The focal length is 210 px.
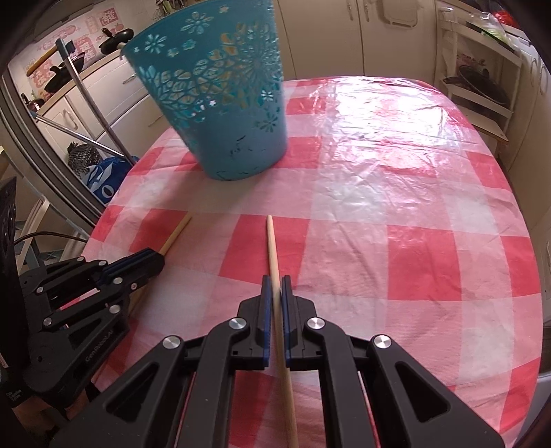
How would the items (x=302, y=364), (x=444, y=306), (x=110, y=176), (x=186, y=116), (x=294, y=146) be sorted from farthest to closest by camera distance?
(x=110, y=176), (x=294, y=146), (x=186, y=116), (x=444, y=306), (x=302, y=364)

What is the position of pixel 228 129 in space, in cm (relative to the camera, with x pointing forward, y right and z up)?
(14.8, -3.7, 7.8)

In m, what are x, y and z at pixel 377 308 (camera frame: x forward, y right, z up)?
(0.108, 0.059, -0.045)

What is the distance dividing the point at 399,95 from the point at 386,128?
11.5 cm

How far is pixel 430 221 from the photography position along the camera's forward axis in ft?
0.422

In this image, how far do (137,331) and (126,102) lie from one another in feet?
4.064

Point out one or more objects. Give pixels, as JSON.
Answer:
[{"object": "white open shelf rack", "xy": [482, 79]}]

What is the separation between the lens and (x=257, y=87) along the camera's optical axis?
13.0 centimetres

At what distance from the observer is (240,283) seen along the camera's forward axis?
0.137 meters

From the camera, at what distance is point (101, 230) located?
0.676 ft

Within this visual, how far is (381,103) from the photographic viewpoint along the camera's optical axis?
0.745ft

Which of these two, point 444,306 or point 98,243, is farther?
point 98,243

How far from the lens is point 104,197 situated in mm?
560

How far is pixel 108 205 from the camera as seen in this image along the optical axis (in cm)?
23.3

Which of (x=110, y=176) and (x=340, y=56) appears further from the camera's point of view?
(x=340, y=56)

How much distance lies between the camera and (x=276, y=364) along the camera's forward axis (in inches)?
4.08

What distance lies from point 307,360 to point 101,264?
0.158 metres

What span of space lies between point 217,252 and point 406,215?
0.145m
